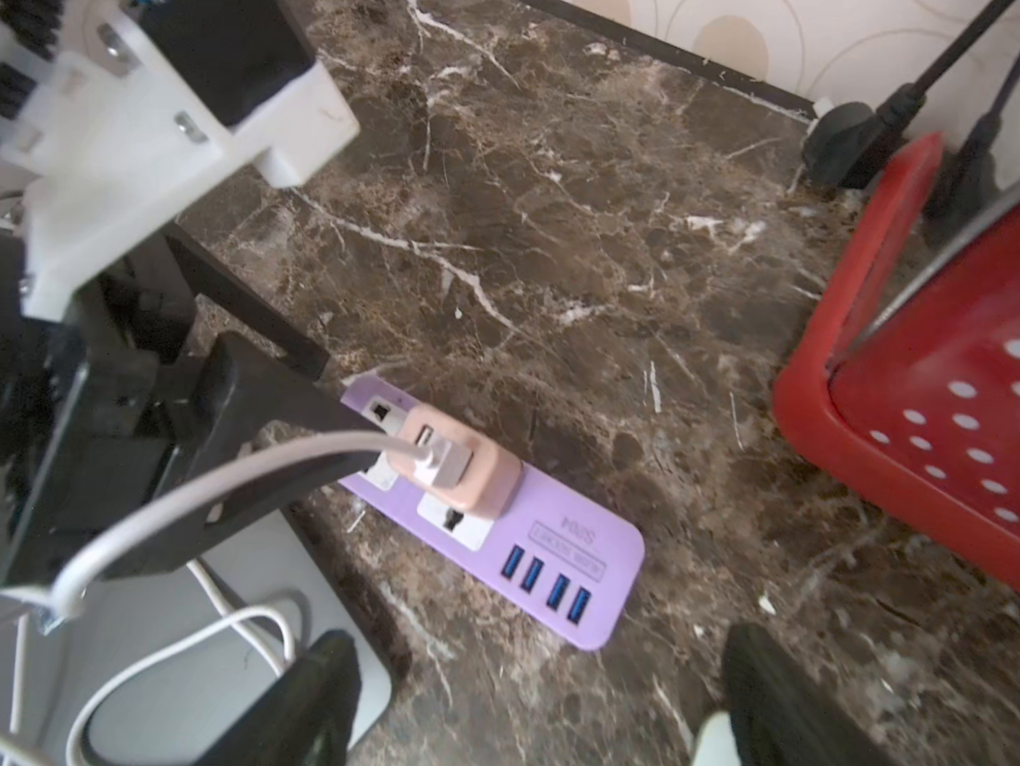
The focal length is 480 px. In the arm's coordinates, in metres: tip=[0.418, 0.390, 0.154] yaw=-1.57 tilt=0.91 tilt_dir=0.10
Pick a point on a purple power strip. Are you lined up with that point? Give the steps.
Purple power strip: at (554, 533)
Spot straight below the gripper: (575, 635)
Error right in the picture ≈ -0.008 m
Error up in the picture ≈ 0.035 m
Picture right, in the arm's axes = (cos(yaw), sin(yaw)) = (cos(-1.57), sin(-1.57)) = (0.001, -1.000)
Picture up, in the arm's axes = (-sin(yaw), cos(yaw)) = (1.000, 0.001)
Move = error right × picture right + error up × picture up = -0.008 × (0.001, -1.000) + 0.035 × (1.000, 0.001) = (0.035, 0.008) m
Goal = tip + move = (0.418, 0.390) + (0.035, 0.008) = (0.453, 0.398) m
Distance to move = √(0.035² + 0.008²) = 0.036 m
Lined up (within 0.02 m)? 0.036 ≥ 0.02, so no
